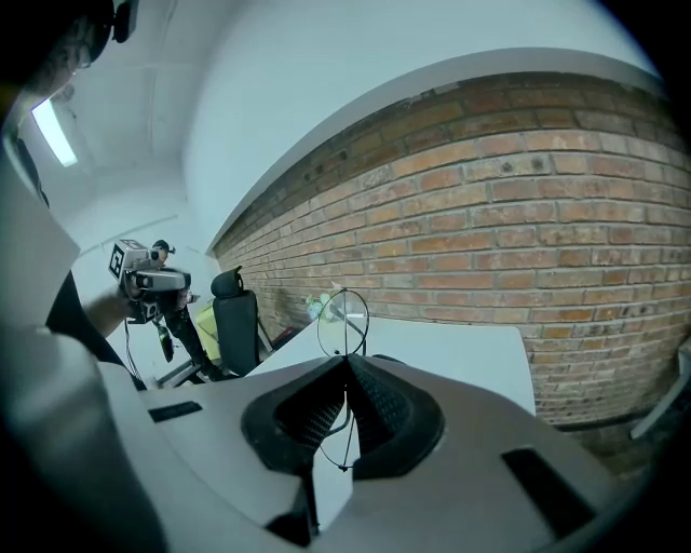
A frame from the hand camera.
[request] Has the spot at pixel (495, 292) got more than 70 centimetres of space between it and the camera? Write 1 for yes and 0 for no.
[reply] 0
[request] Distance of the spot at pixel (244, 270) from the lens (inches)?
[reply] 57.0 inches
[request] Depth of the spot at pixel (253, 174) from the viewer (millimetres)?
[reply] 584 millimetres
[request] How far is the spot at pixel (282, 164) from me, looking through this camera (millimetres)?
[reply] 525 millimetres
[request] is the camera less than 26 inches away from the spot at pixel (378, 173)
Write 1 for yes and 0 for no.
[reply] 1
